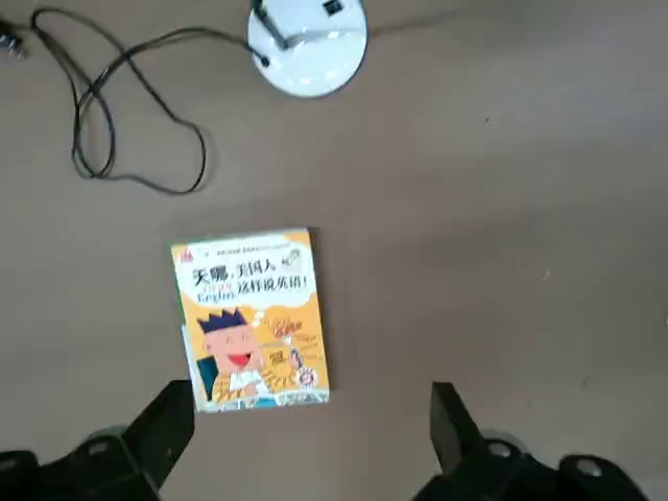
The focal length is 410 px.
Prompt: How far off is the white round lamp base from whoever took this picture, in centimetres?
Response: 48.4

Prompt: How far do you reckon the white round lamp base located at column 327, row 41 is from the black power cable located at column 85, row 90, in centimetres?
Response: 30.8

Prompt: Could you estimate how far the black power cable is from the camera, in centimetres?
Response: 50.1

